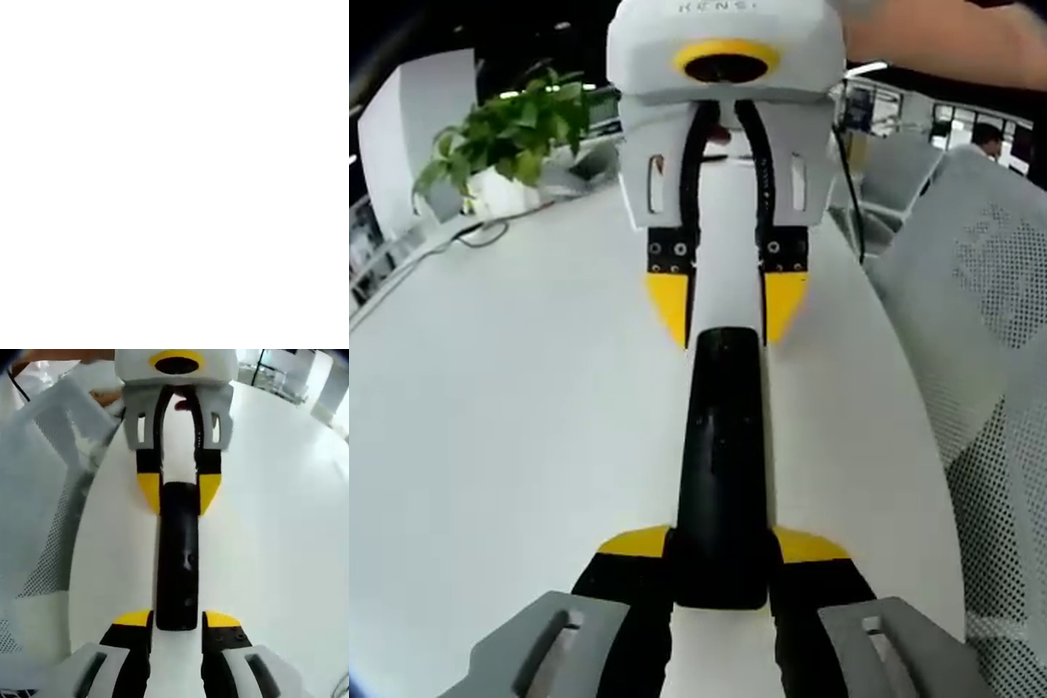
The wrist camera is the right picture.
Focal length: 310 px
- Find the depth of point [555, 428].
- 16.4 centimeters
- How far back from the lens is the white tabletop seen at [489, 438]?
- 16.2 centimeters
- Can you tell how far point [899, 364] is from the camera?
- 17.3 centimeters
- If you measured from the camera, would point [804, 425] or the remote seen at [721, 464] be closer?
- The remote seen at [721, 464]
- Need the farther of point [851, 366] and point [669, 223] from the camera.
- Point [851, 366]
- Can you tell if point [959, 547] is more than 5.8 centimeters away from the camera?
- Yes
